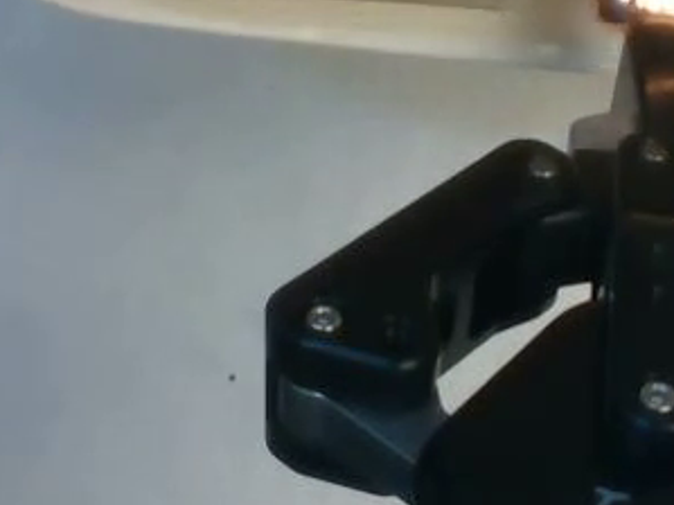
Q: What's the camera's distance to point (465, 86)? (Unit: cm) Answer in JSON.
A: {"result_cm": 43.5}
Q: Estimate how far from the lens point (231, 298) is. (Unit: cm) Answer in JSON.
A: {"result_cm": 45.5}
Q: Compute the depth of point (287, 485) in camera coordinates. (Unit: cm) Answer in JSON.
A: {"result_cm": 47.4}
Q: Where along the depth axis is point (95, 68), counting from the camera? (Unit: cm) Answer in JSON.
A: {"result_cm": 43.6}
